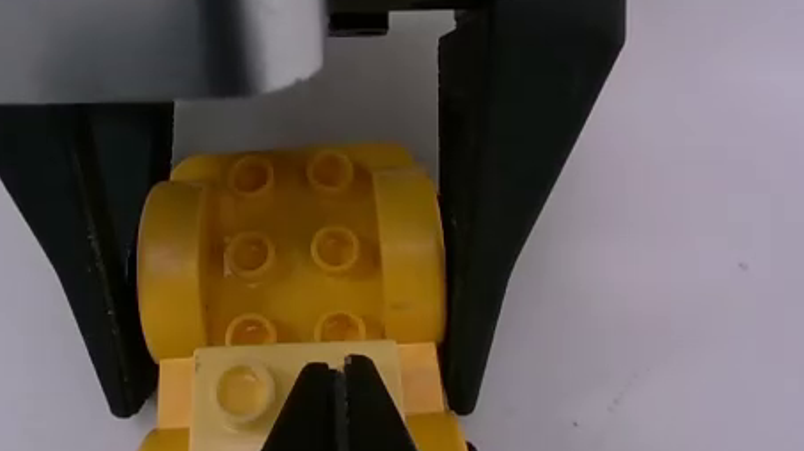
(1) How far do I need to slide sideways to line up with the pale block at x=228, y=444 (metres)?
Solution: 0.016 metres left
